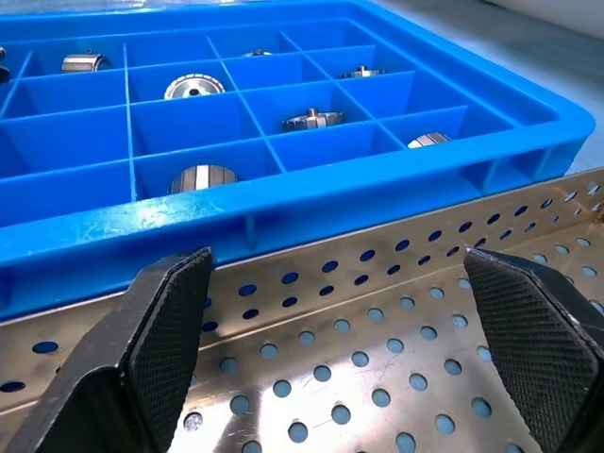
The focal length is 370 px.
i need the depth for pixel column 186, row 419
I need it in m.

Along the camera's viewing axis, pixel column 186, row 419 is 0.115 m out.

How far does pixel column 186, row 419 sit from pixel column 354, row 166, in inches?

The direct distance between pixel column 354, row 166 and pixel column 186, row 419 works out to 3.7 in.

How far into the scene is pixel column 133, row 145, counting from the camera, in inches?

Looking through the camera, pixel column 133, row 145 is about 6.0 in away.

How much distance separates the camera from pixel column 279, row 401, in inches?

Looking through the camera, pixel column 279, row 401 is about 4.7 in away.

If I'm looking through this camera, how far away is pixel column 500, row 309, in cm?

In this image, the depth of pixel column 500, row 309 is roughly 8.5 cm.

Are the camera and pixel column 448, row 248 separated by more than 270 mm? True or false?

false

